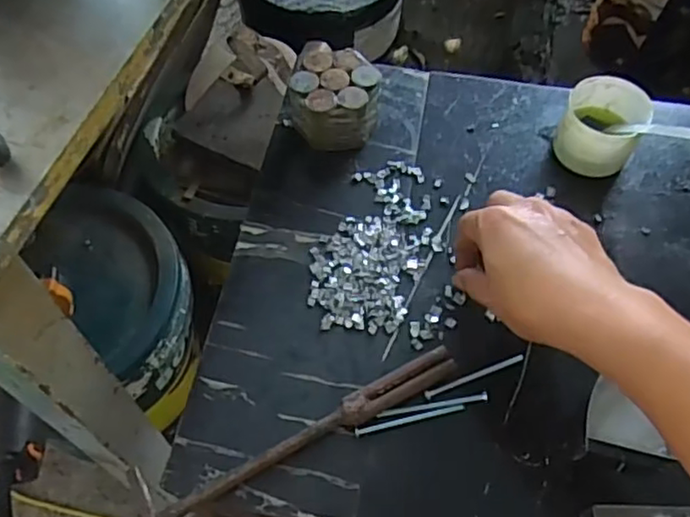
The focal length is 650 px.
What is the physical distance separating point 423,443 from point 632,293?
313mm

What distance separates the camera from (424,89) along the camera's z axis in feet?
1.97

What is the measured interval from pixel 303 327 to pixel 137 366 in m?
0.34

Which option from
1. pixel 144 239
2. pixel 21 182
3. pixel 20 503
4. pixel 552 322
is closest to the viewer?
pixel 21 182

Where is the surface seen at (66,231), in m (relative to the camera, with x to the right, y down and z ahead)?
(-0.358, -0.034, 0.836)

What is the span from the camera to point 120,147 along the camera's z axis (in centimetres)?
85.1

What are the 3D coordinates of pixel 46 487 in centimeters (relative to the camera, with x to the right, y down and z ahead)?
(-45.3, 34.8, 98.5)

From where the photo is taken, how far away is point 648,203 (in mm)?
534

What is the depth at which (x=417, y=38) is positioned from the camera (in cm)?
148.4

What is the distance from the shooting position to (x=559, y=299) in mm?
371

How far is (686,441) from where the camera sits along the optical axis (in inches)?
12.76

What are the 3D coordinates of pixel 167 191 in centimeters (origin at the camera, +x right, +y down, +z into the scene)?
(-23.5, -8.9, 86.0)

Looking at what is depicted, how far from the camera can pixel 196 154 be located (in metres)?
0.87

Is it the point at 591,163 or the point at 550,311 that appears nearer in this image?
the point at 550,311

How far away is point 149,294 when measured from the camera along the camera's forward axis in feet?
2.55

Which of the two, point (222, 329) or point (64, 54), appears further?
point (222, 329)

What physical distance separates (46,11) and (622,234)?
44.4 cm

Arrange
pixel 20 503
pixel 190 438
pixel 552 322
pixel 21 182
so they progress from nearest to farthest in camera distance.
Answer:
pixel 21 182 → pixel 552 322 → pixel 190 438 → pixel 20 503

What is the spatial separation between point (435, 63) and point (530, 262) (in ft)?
3.84

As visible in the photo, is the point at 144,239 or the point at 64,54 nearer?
the point at 64,54

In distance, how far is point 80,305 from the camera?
0.78m

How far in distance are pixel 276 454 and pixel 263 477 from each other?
0.67 inches

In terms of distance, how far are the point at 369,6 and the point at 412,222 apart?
70.7 cm
